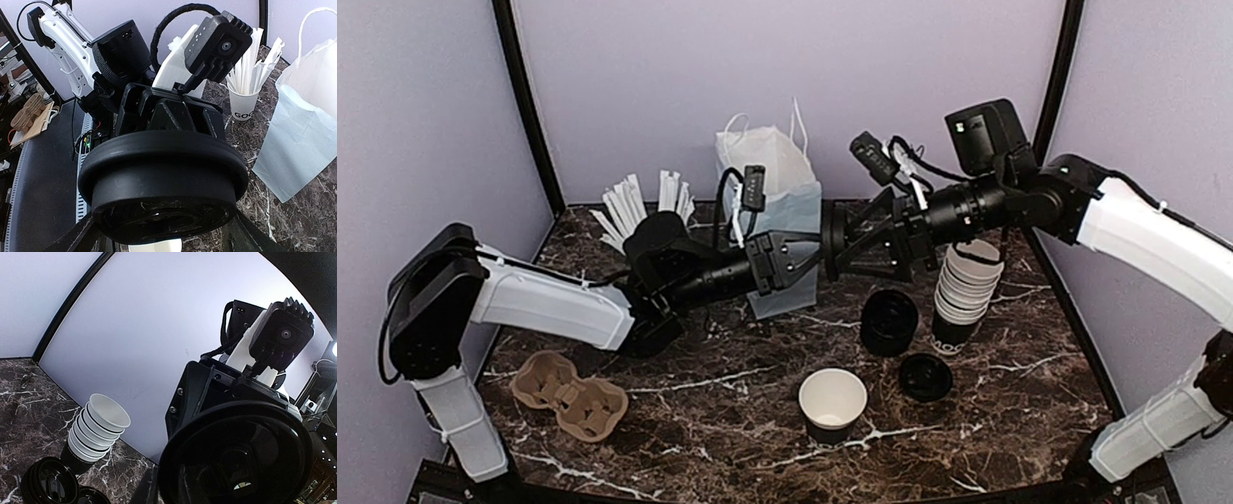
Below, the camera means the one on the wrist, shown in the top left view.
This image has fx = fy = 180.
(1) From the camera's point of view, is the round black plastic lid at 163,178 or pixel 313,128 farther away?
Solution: pixel 313,128
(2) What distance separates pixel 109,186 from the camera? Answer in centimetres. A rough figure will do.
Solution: ~6 cm
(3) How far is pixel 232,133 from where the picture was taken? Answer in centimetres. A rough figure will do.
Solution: ~46 cm
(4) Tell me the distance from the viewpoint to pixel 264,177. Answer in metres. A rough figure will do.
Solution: ~0.34 m
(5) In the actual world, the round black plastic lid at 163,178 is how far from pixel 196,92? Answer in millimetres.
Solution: ~130 mm
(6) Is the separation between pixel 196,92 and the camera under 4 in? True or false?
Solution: false
